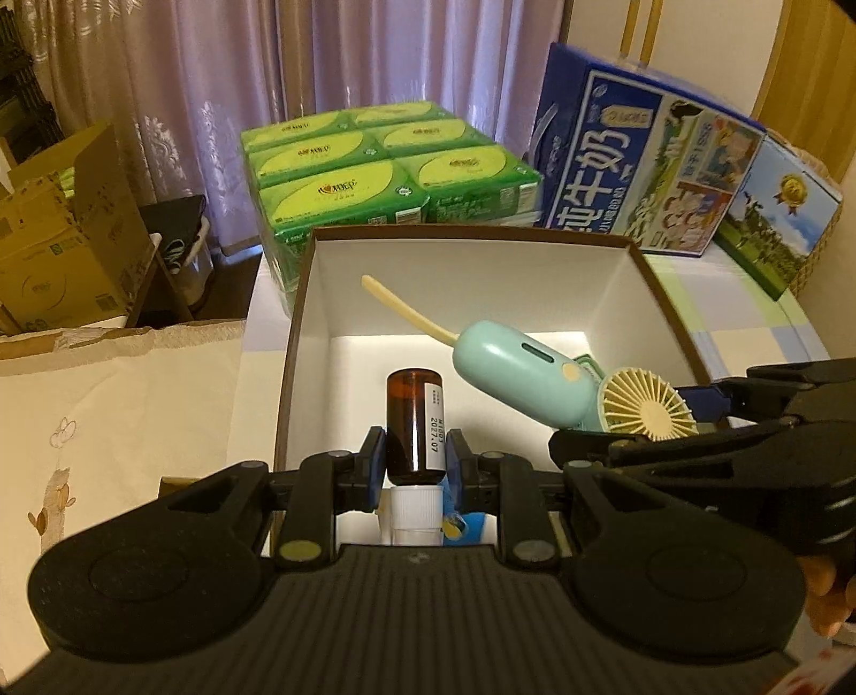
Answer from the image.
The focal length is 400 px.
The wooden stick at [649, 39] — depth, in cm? Close to 57.6 centimetres.
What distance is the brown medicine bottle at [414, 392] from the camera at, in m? 0.147 metres.
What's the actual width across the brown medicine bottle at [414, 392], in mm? I'd estimate 21 millimetres.
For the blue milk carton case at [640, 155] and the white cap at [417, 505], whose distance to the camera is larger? The blue milk carton case, by depth.
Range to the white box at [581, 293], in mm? The white box at [581, 293] sits about 304 millimetres away.
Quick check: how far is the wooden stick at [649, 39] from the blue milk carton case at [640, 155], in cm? Somewhere around 60.3 centimetres.
